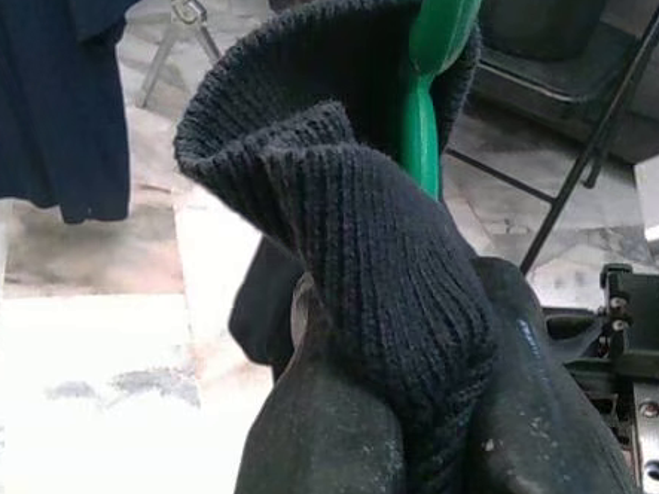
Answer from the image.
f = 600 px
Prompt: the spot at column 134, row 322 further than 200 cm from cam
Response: Nope.

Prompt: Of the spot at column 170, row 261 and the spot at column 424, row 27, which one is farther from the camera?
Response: The spot at column 170, row 261.

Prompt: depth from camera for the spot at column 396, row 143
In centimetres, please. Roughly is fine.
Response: Around 10 cm.

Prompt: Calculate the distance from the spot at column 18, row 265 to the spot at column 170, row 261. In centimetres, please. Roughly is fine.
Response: Around 25 cm.

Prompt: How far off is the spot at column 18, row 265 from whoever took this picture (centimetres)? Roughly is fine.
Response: Around 105 cm.

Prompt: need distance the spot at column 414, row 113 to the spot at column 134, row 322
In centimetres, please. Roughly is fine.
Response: Around 96 cm.

